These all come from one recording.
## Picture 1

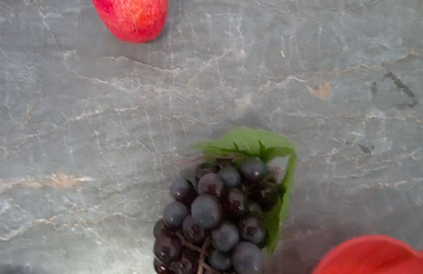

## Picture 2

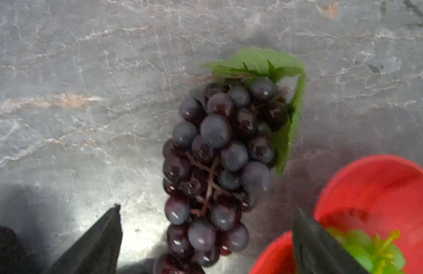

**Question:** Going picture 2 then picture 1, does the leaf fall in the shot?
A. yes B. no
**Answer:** A

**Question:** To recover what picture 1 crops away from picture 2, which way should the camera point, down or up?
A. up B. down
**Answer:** B

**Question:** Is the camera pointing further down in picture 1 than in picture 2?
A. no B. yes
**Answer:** A

